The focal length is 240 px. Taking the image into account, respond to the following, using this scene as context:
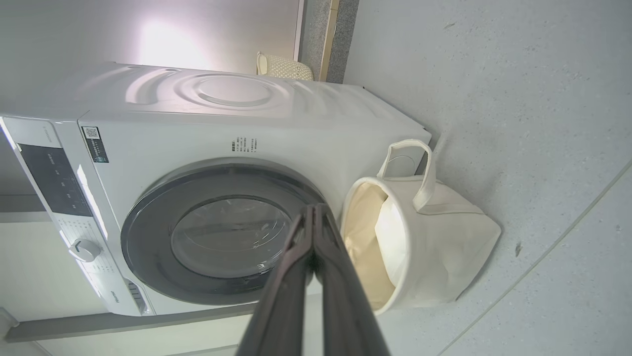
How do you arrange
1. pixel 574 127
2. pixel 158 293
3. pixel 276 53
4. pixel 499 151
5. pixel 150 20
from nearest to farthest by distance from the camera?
pixel 574 127
pixel 499 151
pixel 158 293
pixel 150 20
pixel 276 53

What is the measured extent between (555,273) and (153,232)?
0.723 m

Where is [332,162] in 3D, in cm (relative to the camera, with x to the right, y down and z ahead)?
(3.9, -3.1, 52.8)

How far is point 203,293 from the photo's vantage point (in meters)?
0.638

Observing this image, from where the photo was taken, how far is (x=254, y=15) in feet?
3.777

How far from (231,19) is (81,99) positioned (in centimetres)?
91.8

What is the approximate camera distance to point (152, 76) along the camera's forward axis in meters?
0.615

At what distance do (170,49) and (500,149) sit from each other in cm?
130.2

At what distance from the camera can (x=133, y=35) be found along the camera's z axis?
1.021 metres

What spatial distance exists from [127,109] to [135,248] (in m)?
0.278

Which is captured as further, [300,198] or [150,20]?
[150,20]

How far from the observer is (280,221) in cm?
61.5

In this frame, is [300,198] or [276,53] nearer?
[300,198]

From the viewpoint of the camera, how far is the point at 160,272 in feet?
1.855

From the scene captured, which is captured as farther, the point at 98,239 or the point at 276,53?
the point at 276,53

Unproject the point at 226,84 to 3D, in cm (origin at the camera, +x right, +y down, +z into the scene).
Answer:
(-23.6, -25.1, 66.0)

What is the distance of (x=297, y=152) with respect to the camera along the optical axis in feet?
1.625

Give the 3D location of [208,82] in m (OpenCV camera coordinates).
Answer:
(-0.282, -0.251, 0.647)

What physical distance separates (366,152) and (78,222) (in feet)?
1.960

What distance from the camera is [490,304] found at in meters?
0.471

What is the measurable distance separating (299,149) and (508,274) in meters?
0.458

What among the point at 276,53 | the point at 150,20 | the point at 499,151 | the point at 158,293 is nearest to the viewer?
the point at 499,151

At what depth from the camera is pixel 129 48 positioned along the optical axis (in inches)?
40.86
